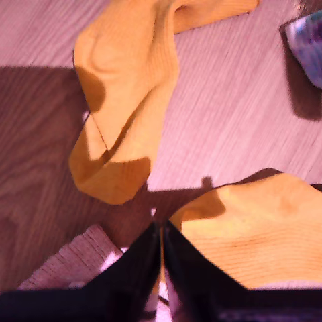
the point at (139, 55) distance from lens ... 0.21 meters
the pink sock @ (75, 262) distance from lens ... 0.19 meters
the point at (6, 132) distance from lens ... 0.21 meters
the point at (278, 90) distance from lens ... 0.24 meters
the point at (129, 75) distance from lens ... 0.21 meters
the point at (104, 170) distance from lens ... 0.18 meters
